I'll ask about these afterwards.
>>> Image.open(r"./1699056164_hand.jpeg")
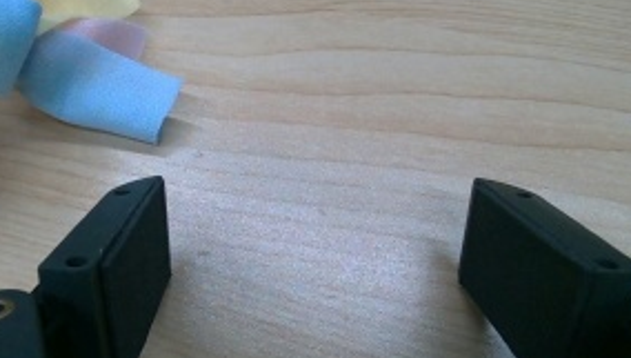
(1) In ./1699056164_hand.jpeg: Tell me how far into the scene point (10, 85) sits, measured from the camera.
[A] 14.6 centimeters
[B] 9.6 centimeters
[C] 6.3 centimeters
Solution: B
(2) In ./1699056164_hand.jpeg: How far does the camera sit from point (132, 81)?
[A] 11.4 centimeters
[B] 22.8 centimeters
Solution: A
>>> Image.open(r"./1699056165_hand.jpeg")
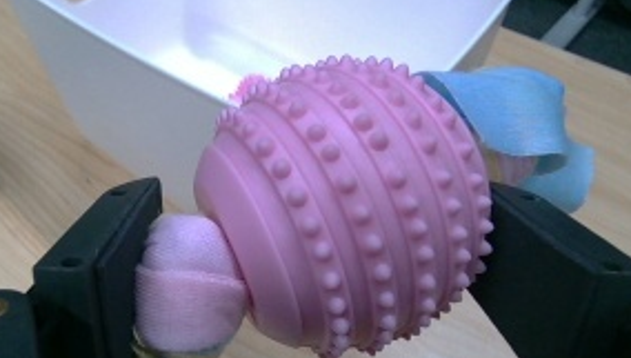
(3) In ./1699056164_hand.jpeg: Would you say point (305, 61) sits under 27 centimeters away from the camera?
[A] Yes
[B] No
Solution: A
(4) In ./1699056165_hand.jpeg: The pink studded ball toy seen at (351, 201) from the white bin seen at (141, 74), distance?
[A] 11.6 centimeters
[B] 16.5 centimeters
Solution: B
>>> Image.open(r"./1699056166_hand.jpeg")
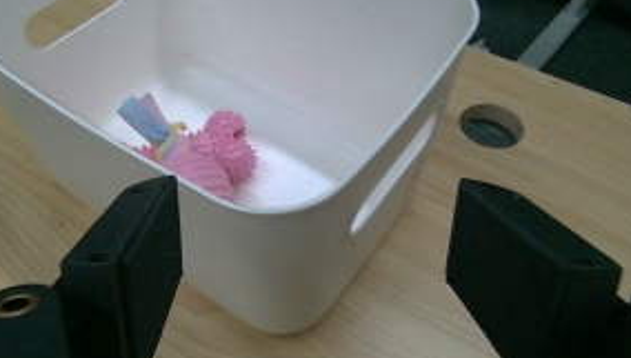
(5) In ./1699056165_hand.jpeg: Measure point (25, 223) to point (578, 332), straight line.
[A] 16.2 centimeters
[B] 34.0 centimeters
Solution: B
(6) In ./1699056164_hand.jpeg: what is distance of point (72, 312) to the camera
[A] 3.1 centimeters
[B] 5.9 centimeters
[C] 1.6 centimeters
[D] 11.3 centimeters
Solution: B
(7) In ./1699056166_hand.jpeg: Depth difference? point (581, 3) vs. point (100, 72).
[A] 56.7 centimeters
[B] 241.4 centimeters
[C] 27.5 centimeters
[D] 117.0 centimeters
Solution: D
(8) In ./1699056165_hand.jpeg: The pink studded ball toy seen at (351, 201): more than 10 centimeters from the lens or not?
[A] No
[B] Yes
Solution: A
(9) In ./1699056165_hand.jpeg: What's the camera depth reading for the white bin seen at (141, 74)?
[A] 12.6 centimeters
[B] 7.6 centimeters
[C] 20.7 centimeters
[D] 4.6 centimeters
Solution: C
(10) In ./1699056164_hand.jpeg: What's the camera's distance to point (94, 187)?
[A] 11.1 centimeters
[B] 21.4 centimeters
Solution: A
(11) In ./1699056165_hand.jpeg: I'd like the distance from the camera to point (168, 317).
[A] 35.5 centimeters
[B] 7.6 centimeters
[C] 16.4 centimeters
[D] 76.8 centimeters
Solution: B
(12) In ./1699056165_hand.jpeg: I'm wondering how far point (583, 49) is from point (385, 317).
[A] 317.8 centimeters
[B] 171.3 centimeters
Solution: B
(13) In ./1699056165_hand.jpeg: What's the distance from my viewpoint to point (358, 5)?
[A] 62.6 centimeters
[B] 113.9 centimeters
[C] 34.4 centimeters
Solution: C
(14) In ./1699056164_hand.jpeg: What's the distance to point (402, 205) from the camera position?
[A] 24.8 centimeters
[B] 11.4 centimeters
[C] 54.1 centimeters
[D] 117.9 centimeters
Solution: B
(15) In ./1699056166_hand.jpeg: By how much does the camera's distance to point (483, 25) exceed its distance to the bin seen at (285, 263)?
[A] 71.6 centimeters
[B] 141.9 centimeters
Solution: B
